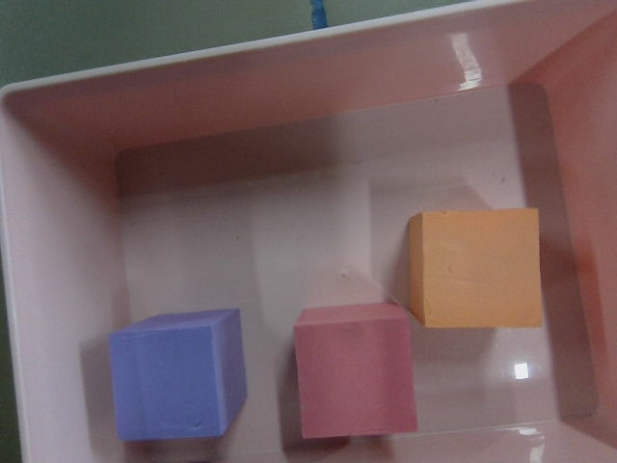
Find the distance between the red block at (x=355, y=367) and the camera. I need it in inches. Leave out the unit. 9.5
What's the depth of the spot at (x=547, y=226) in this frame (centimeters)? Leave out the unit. 29.4
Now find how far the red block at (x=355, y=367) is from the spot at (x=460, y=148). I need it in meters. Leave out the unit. 0.162
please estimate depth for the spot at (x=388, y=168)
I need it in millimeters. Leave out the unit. 304
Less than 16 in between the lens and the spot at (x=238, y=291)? yes
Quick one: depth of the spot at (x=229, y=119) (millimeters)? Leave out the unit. 293
